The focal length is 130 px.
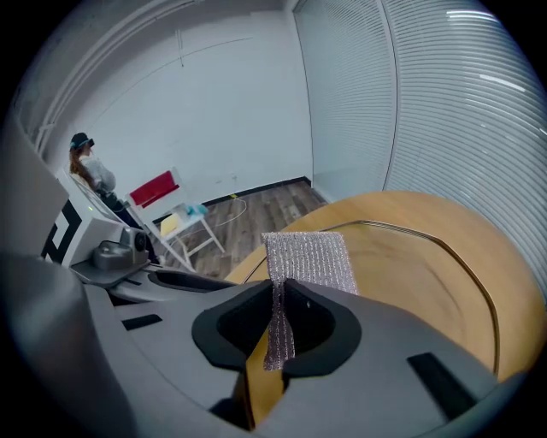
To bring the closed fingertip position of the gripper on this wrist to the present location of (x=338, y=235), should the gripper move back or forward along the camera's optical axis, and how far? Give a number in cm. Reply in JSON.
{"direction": "forward", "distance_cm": 2.6}

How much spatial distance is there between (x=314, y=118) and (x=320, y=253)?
160.5 cm

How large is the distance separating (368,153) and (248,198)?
5.140 ft

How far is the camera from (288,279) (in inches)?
4.02

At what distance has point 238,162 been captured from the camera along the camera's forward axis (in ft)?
5.355

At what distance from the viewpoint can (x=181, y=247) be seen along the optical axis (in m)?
1.268

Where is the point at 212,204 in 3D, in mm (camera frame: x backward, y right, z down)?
(-1899, -1079, -221)

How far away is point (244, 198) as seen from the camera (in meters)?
1.869

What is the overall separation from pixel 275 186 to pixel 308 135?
2.851ft

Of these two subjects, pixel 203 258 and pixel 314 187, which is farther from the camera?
pixel 314 187

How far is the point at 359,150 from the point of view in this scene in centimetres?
78.9

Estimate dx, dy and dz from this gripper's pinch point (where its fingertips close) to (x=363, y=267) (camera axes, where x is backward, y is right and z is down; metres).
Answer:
(-0.060, 0.132, 0.021)

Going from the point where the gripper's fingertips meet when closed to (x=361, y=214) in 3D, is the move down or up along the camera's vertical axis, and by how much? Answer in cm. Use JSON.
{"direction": "up", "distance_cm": 6.1}

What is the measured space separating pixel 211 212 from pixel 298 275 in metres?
1.917

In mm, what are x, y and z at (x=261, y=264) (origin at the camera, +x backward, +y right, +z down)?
(-200, -30, 76)

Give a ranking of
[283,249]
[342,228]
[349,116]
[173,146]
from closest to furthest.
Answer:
[283,249] < [342,228] < [349,116] < [173,146]

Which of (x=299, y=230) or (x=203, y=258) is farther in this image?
(x=203, y=258)

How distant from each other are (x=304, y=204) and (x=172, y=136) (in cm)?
195.7

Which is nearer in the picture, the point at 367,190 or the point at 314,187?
the point at 367,190

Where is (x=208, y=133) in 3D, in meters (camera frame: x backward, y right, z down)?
(-1.330, -0.912, -1.072)

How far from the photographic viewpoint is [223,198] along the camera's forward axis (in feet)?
6.164

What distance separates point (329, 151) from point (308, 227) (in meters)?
1.216

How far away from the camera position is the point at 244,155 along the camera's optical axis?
158.7cm

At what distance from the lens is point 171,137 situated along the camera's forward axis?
1.227 meters

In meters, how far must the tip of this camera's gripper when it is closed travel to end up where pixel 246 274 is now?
0.101

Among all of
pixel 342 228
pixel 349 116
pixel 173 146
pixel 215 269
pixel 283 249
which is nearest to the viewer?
pixel 283 249

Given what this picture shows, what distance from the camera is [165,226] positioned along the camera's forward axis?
887 mm
